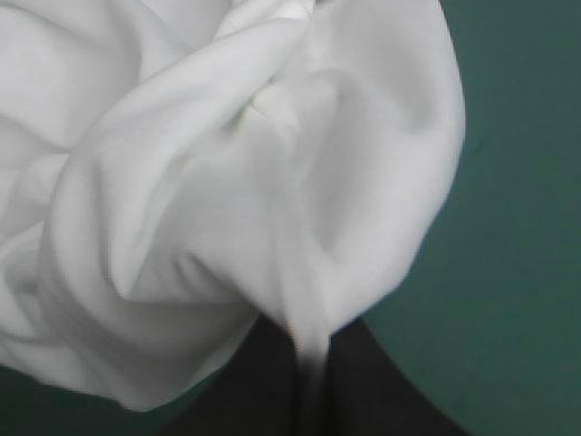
In this picture, how far from the camera is pixel x=572, y=207? Reply in plain English.
Its depth is about 276 mm.
Report the depth value at pixel x=452, y=220. Reply in plain English.
Roughly 278 mm.
what is distance of pixel x=475, y=434 to the camera
Reply in plain English.
285 mm or so.
If you stretched a string from pixel x=486, y=380 straight to pixel x=475, y=434, how long would it be? Reply in plain English.
Close to 27 mm.
Straight-line distance, pixel x=497, y=64 to pixel x=452, y=220? Reply in plain English.
Somewhere around 80 mm.
Estimate depth: pixel x=557, y=203. Reply in plain English.
The camera is 276 mm from pixel x=557, y=203.
Please tell me the depth of pixel x=465, y=264 as seen from the camera. Reply in plain English.
Estimated at 280 mm.
